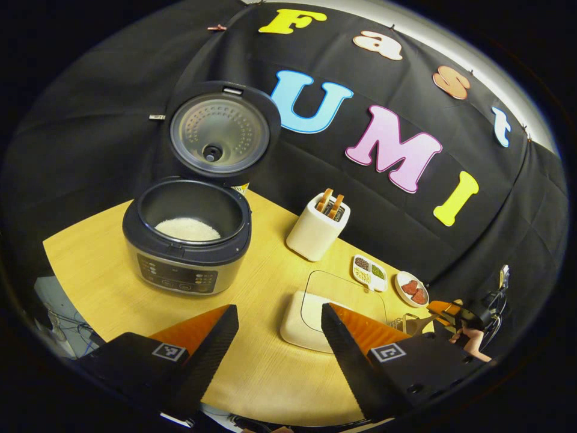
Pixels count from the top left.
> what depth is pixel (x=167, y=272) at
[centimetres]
22.8 centimetres
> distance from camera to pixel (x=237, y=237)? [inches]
12.5 inches
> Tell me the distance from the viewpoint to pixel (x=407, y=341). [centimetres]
6.6 centimetres
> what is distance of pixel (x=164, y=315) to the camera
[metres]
0.256 metres
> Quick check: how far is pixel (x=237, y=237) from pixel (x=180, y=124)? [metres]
0.281 metres
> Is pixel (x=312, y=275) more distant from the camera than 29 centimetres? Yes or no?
Yes
